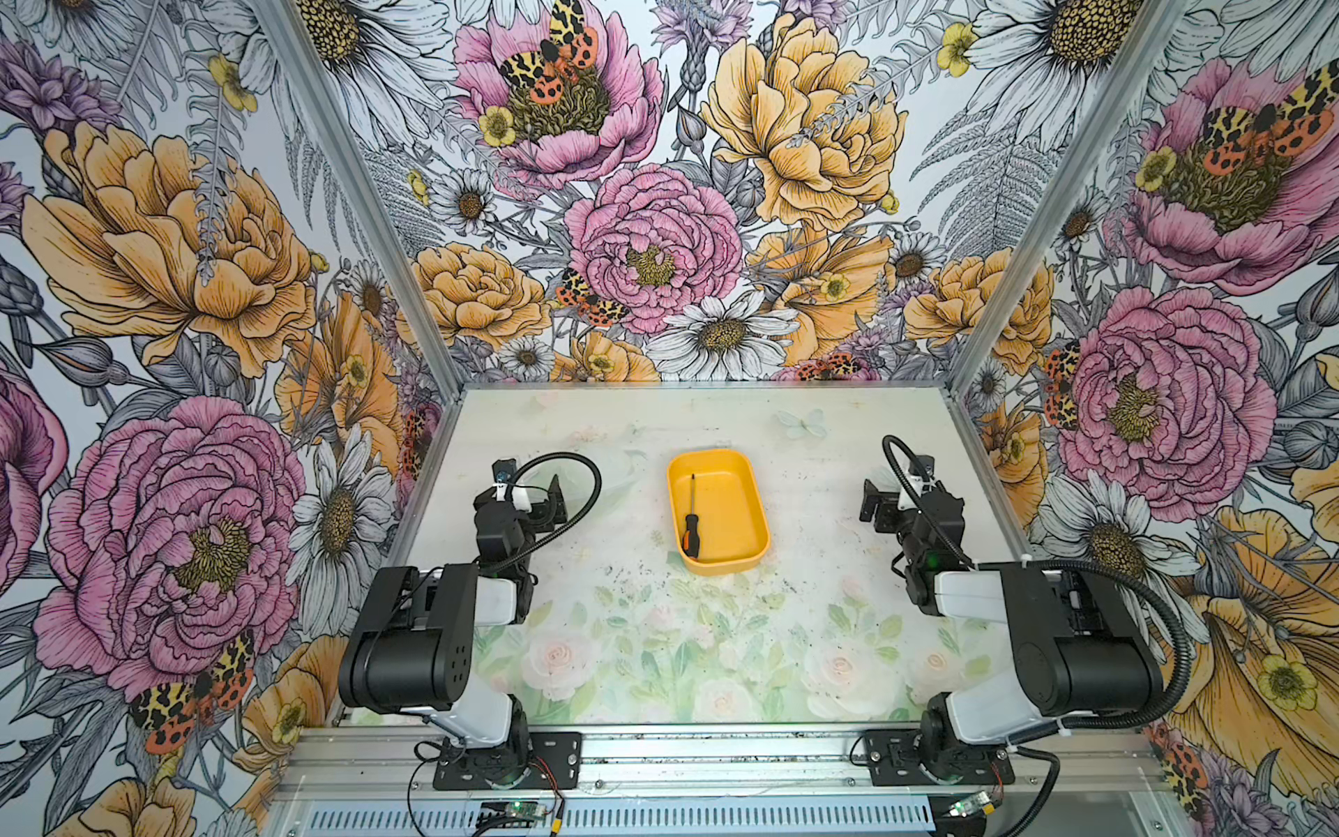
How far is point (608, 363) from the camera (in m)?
1.233
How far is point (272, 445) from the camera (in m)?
0.728
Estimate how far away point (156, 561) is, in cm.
56.8
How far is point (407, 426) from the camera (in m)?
1.085
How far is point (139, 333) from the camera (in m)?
0.549
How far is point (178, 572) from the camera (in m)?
0.594
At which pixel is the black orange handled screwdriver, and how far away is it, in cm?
(691, 546), 95.8 cm
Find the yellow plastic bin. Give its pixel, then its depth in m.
(721, 487), 1.056 m
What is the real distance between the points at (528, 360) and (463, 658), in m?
0.847
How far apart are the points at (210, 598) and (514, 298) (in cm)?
69.7
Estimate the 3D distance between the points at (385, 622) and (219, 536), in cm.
34.3
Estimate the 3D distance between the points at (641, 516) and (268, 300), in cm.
66.0
